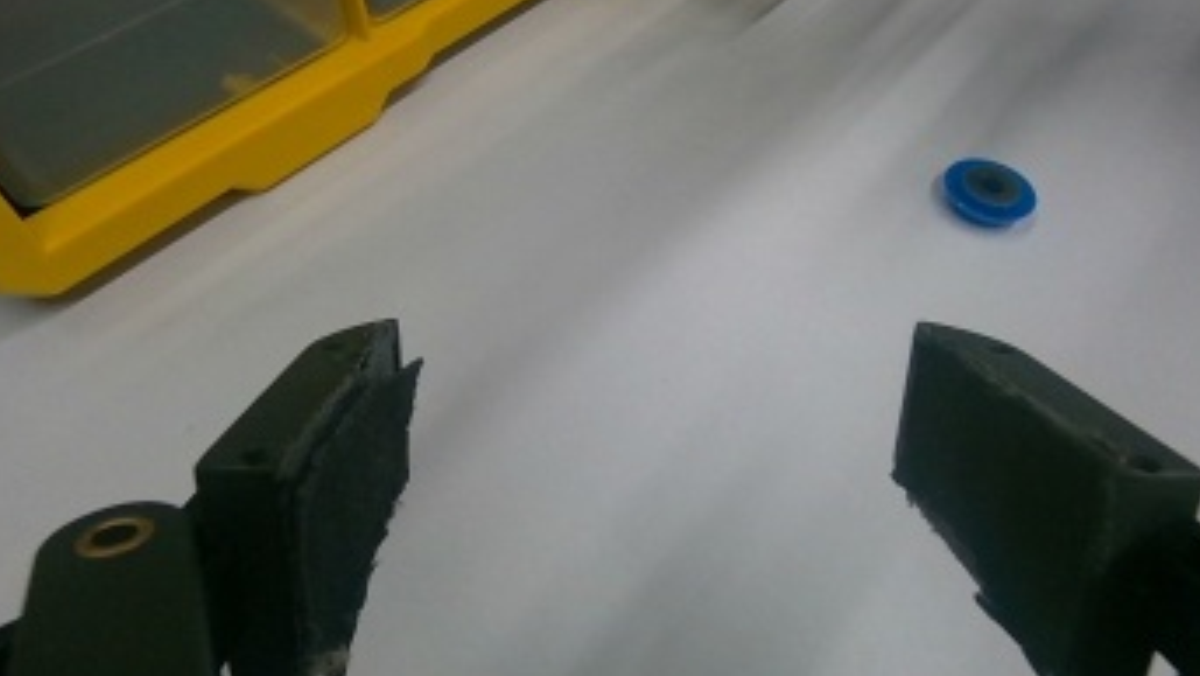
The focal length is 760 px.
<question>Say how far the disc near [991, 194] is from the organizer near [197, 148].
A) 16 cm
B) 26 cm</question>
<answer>B)</answer>
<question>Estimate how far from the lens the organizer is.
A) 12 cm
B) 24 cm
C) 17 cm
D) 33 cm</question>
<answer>B)</answer>
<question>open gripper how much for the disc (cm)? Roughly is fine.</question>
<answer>3 cm</answer>
